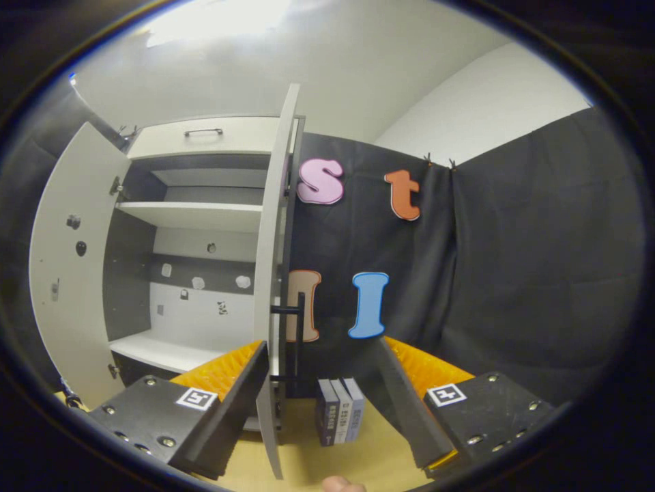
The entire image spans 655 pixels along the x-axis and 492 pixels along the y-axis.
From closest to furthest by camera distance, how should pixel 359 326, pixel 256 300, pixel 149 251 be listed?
pixel 256 300
pixel 149 251
pixel 359 326

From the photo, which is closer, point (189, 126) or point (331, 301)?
point (189, 126)

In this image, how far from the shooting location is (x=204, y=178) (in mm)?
624

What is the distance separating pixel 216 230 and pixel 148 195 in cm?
30.7

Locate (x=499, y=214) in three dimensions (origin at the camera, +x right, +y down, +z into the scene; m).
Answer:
(0.774, -0.165, 0.741)

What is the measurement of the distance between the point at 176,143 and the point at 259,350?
0.64m

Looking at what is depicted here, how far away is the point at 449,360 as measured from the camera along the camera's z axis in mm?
775

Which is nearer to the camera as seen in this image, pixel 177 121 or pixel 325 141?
pixel 177 121

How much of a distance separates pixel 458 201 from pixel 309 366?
1.16m

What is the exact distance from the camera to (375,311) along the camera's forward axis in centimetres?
86.8

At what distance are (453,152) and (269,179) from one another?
155.6 centimetres

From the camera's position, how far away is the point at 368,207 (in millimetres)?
928

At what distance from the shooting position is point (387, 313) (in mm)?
884

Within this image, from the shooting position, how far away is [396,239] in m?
0.94

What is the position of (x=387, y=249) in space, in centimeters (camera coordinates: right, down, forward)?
(26.3, 1.8, 92.1)

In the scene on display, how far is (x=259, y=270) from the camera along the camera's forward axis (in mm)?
198

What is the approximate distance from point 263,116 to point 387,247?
2.454ft

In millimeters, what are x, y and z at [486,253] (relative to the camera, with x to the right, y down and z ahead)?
(713, 35, 788)

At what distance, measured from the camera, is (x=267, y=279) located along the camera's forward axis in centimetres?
19.7

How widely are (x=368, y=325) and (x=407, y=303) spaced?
0.21m

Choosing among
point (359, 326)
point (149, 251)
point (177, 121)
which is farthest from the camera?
point (359, 326)

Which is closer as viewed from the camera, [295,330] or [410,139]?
[295,330]

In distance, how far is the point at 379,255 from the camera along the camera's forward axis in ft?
2.97
